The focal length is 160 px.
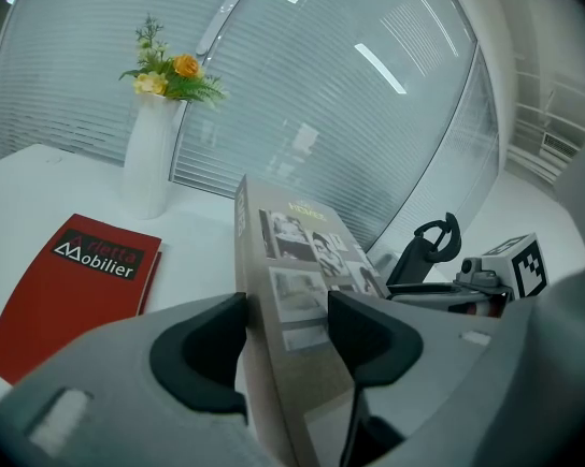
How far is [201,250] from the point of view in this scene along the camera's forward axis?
0.29m

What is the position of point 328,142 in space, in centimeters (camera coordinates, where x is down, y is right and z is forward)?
(-31.9, 13.0, 51.1)

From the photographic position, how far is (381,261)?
1.18m

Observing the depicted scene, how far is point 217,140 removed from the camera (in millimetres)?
400

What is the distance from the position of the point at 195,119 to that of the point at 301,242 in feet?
1.55

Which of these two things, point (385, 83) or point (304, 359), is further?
point (385, 83)

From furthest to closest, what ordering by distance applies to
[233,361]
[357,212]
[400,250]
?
1. [400,250]
2. [357,212]
3. [233,361]

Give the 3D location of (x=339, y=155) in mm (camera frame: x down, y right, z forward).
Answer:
(-291, 179, 555)

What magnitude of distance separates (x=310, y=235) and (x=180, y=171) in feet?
1.62

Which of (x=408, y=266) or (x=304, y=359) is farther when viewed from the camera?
(x=408, y=266)

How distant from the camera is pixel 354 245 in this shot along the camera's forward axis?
0.17m

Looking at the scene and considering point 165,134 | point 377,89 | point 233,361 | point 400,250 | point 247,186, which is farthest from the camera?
point 400,250

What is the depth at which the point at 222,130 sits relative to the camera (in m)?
0.39

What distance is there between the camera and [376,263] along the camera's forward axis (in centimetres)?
117.8

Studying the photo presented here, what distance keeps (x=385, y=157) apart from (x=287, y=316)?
772mm

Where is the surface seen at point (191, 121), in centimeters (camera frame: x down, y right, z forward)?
(-30.9, -28.0, 34.1)

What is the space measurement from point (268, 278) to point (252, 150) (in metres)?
0.47

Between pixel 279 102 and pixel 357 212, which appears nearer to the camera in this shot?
pixel 279 102

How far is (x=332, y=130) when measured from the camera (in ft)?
1.60

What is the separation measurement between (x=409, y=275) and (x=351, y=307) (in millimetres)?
539

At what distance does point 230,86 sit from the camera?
316mm

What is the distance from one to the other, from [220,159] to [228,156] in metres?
0.03

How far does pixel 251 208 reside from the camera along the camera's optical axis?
125 mm
